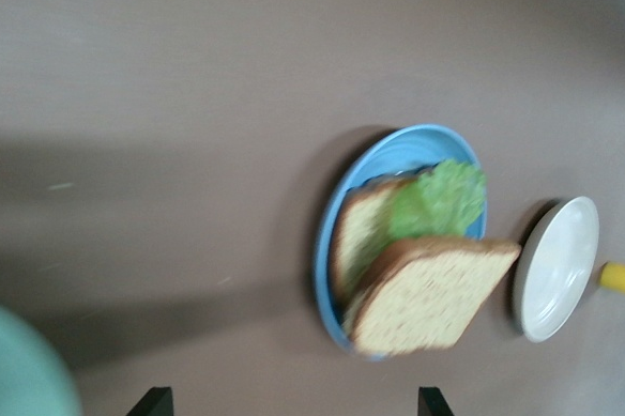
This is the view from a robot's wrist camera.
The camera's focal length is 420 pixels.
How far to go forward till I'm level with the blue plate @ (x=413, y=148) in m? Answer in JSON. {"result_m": 0.19}
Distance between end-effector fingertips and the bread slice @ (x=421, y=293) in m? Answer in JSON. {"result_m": 0.17}
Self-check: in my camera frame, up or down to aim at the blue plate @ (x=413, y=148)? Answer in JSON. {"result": "up"}
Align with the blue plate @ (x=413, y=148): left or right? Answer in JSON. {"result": "right"}
